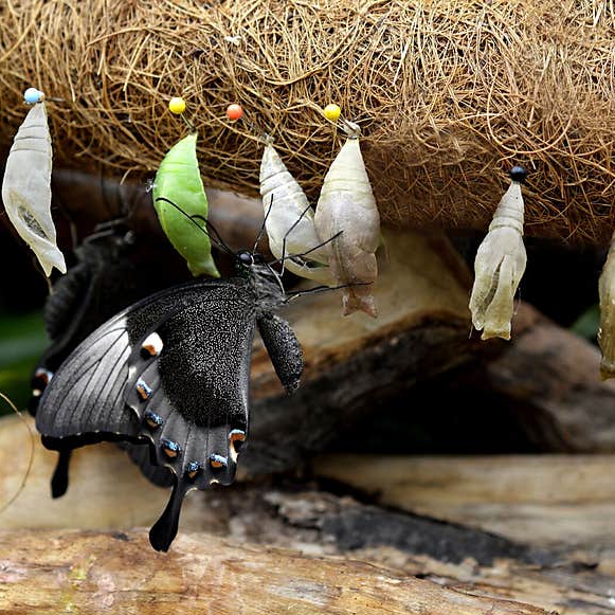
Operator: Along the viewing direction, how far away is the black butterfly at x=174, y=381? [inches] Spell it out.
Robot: Eleven inches
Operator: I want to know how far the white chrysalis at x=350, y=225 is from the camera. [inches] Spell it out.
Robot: Eleven inches
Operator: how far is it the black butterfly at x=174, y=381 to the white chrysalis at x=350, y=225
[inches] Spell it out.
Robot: Two inches
